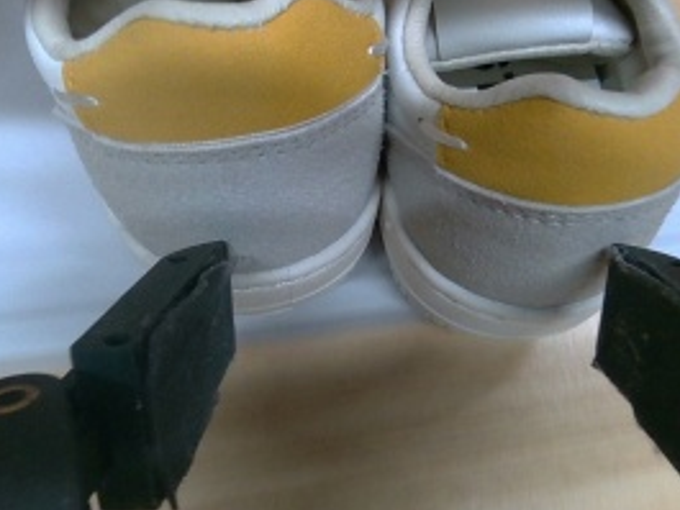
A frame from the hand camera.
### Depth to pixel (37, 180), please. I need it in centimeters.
14.5 centimeters

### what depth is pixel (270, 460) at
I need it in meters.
0.130 meters

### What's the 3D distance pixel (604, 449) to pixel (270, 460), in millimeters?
82 millimeters

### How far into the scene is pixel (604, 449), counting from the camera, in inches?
5.4 inches

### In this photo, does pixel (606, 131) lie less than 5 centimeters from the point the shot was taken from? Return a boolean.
false

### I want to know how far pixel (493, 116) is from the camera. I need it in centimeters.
7.7 centimeters

